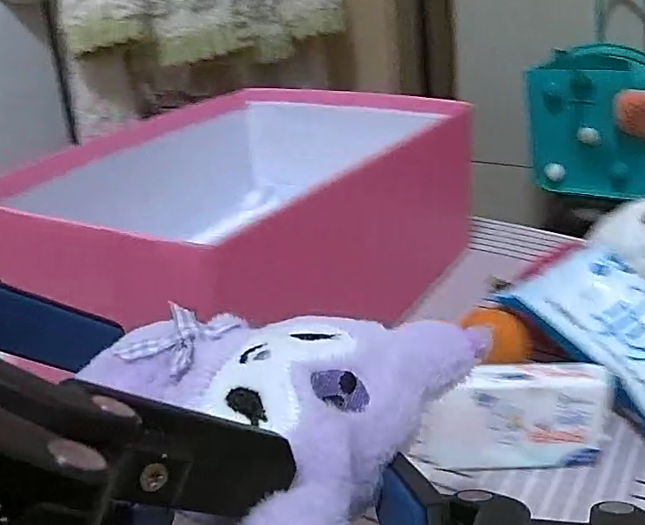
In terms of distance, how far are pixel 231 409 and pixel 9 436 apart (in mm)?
73

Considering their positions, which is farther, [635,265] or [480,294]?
[480,294]

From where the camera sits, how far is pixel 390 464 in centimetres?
13.4

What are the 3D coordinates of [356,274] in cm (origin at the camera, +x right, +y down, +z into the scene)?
(1.8, 0.6, 33.8)

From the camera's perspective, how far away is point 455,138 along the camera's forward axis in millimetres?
421

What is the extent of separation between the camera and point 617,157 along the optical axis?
0.889 meters

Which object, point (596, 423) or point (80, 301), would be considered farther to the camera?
point (80, 301)

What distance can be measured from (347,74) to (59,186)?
3.490 feet

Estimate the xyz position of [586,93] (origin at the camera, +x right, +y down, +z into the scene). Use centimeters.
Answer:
(38.9, -25.3, 87.0)

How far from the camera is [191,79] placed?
147.2 cm

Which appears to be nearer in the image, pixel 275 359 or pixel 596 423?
pixel 275 359

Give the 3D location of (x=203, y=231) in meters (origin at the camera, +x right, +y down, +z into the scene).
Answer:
(-0.098, -0.026, 0.530)

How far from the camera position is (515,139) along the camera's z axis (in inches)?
44.87

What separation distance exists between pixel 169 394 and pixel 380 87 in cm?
127.7

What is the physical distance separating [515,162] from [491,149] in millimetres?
51

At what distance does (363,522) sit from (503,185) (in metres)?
1.030

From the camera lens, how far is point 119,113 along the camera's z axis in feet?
3.412

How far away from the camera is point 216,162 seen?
0.528 meters

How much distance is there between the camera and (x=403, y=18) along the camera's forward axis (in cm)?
129.4

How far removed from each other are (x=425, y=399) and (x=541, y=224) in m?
1.093

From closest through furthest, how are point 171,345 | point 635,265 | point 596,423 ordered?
point 171,345
point 596,423
point 635,265

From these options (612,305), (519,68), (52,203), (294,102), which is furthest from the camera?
(519,68)

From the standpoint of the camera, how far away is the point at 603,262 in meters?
0.330
